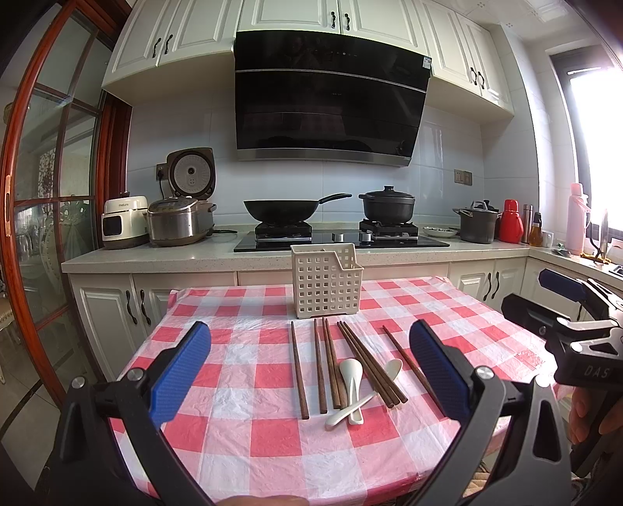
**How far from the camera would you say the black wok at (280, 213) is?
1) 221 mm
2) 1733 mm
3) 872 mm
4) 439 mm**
3

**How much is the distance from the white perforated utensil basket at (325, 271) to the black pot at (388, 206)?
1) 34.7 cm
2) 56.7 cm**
2

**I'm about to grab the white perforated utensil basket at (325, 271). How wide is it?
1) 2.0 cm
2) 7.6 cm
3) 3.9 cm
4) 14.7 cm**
4

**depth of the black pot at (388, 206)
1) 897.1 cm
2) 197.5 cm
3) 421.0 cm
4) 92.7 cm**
4

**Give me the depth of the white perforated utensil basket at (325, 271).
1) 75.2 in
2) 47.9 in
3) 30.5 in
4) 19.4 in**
4

